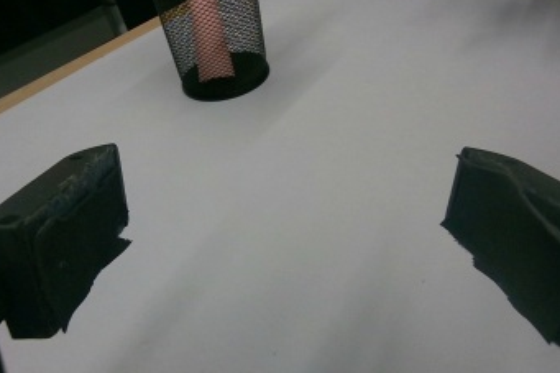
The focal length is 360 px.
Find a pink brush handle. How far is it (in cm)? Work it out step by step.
Position in the image: (214, 58)
Edges: (194, 32), (221, 27)
Size in the image = sqrt((221 - 194)^2 + (32 - 27)^2) = 27 px
Real size: about 2.2 cm
Distance from the camera = focal length * real size / size in the image = 360 * 2.2 / 27 = 29.3 cm
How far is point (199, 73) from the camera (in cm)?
30.1
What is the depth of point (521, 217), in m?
0.07
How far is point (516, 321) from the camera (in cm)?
14.0
